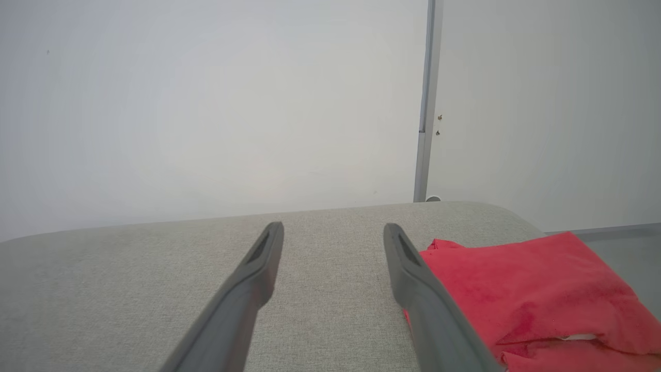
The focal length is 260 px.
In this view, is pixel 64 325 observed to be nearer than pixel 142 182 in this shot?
Yes

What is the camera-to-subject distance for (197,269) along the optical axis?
1.090ft

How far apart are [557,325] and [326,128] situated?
500 mm

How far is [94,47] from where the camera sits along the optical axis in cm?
47.3

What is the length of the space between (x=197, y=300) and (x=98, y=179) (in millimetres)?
523

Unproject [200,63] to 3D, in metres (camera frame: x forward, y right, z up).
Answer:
(0.511, -0.261, 0.249)

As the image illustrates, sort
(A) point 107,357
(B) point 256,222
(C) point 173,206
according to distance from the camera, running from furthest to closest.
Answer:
1. (C) point 173,206
2. (B) point 256,222
3. (A) point 107,357

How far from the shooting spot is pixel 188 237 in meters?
0.409

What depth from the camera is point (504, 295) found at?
0.749 feet

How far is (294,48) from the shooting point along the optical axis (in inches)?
20.38

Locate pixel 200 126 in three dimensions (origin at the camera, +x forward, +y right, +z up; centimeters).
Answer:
(56.2, -28.5, 13.2)

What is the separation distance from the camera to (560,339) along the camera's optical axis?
7.89 inches

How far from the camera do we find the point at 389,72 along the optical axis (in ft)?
1.812

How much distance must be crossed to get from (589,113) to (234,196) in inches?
37.76

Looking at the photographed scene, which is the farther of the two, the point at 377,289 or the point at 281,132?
the point at 281,132

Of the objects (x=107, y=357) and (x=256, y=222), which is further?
(x=256, y=222)

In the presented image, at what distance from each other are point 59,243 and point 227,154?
13.78 inches

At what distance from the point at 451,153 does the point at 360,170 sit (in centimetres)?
24.7

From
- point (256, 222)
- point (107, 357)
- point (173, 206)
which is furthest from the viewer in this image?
point (173, 206)

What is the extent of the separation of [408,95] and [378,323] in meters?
0.490

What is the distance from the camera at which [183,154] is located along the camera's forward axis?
58.2 centimetres

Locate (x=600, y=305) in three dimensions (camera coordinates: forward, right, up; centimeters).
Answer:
(20.8, 23.7, -10.4)

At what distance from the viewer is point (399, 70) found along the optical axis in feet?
1.812
